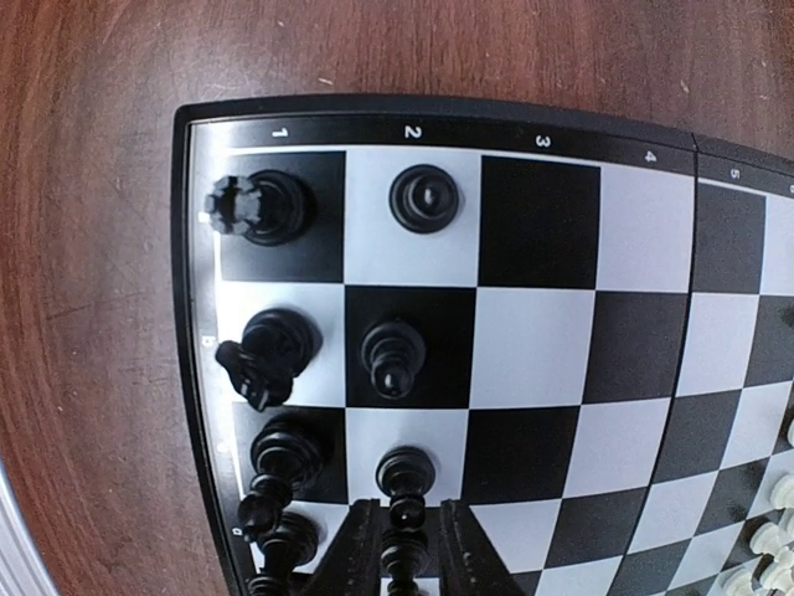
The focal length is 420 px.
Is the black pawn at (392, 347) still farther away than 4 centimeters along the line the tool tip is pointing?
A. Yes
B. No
B

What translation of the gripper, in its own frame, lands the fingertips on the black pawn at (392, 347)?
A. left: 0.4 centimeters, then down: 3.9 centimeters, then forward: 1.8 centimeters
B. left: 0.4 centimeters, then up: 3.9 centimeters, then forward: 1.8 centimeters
B

